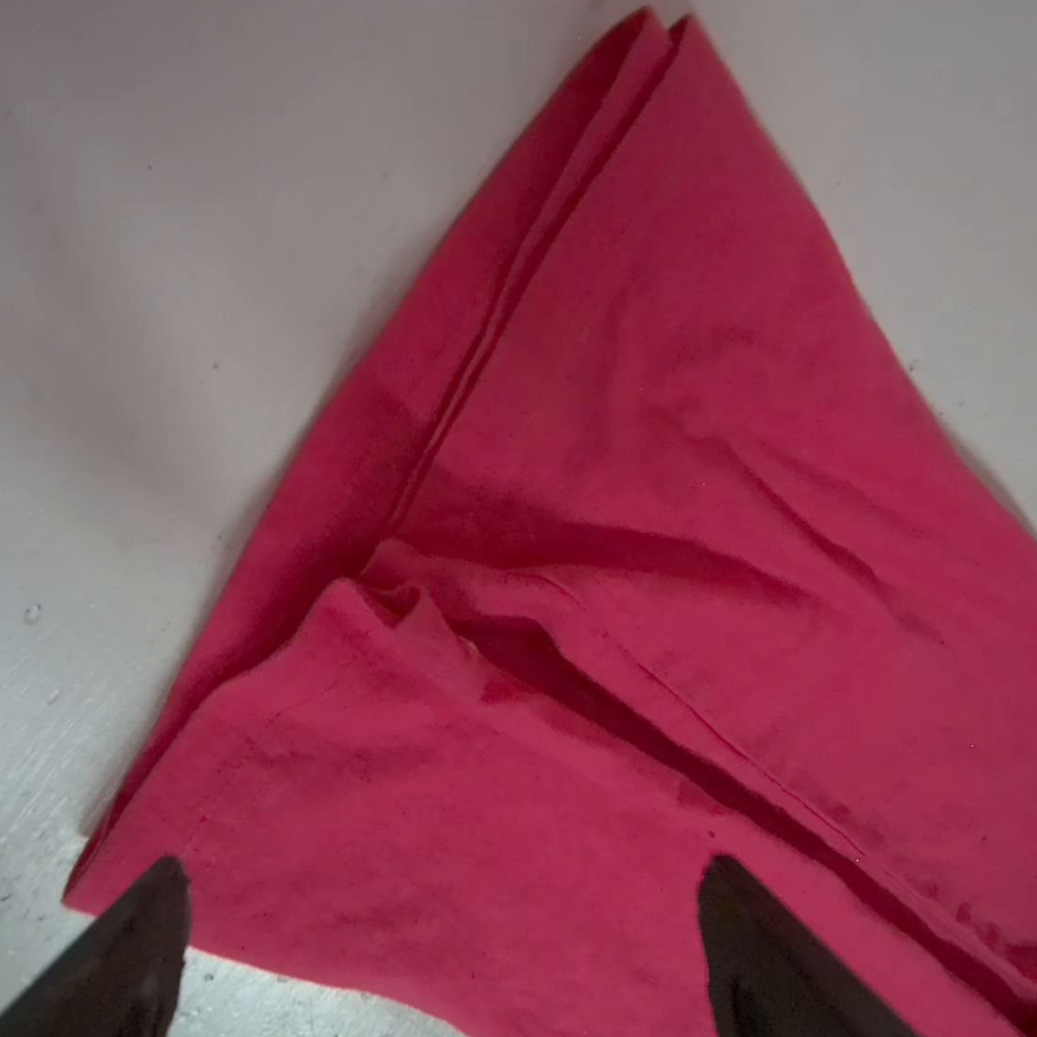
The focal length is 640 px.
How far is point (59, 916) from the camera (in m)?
0.145
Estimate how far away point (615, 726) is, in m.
0.179
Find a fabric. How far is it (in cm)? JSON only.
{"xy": [636, 611], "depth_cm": 16.6}
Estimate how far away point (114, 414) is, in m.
0.128
